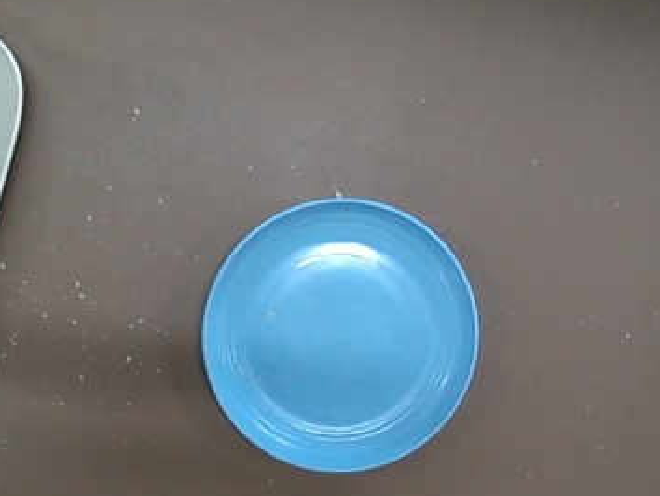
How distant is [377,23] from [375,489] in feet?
1.142

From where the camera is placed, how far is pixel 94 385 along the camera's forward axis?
51.6 centimetres

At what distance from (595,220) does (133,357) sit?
36.4 cm

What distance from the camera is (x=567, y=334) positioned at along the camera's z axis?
564 mm

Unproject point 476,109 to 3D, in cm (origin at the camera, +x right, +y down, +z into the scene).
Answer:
(10.7, -10.2, 54.9)

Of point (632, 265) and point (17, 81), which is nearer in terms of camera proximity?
point (17, 81)

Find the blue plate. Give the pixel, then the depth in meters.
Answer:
(342, 334), 0.533 meters

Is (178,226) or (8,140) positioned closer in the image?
(8,140)

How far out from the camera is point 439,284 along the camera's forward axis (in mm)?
534

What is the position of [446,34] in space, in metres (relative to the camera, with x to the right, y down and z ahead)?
(0.084, -0.154, 0.544)

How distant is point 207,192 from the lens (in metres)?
0.524

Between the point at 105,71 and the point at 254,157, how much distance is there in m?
0.120

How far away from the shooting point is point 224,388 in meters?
0.511

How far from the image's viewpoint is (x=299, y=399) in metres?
0.530

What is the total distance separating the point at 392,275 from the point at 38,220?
0.258 m

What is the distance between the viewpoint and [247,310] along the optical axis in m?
0.521

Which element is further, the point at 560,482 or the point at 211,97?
the point at 560,482

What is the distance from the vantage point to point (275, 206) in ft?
1.741
